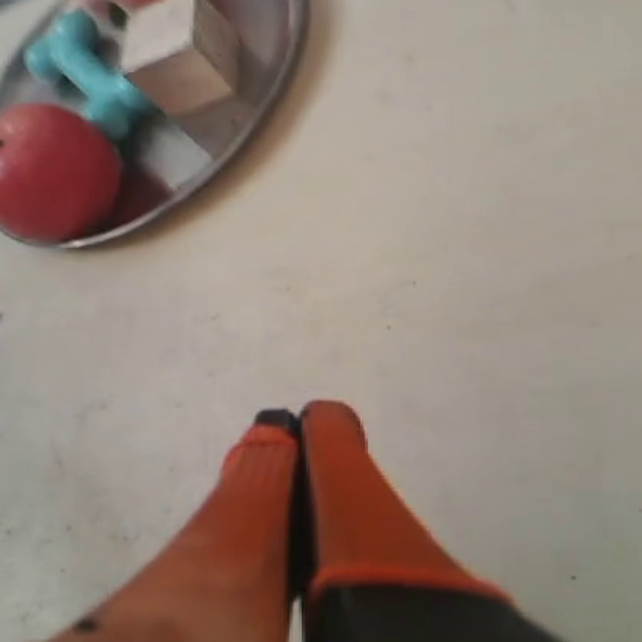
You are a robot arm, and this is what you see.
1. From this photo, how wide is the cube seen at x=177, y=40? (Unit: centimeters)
7.2 cm.
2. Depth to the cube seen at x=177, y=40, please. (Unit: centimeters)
43.3 cm.
